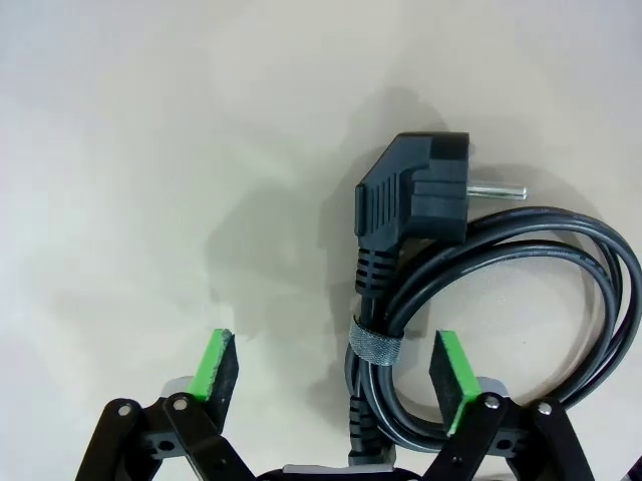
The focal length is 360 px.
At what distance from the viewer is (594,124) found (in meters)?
0.12

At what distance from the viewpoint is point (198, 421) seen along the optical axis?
9.0cm

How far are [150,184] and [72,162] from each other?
0.144ft

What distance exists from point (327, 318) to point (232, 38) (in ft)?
0.39

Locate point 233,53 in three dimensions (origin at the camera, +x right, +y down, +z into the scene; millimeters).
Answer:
(-33, -72, 118)

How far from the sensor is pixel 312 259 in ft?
0.48

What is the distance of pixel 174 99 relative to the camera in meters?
0.12

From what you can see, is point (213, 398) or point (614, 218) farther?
point (614, 218)

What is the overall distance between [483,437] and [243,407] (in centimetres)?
13.1

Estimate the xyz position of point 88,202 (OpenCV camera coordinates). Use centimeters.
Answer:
(-10.6, -2.1, 13.9)

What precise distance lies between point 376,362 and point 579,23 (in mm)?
168

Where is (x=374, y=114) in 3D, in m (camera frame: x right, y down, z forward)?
(0.018, -0.049, 0.125)

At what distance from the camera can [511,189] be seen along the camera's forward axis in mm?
124

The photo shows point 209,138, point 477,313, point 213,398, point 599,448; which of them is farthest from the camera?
point 599,448

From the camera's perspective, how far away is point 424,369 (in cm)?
16.3

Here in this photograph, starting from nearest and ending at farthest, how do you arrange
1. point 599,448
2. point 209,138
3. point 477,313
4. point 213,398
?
1. point 213,398
2. point 209,138
3. point 477,313
4. point 599,448

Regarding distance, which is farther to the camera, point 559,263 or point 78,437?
point 78,437

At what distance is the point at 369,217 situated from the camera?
4.68 inches

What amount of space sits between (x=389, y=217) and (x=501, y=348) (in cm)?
9.7

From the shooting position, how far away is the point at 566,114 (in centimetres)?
11.9

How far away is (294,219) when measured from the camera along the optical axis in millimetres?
140

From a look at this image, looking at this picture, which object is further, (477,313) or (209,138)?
(477,313)

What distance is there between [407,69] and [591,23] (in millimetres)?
93
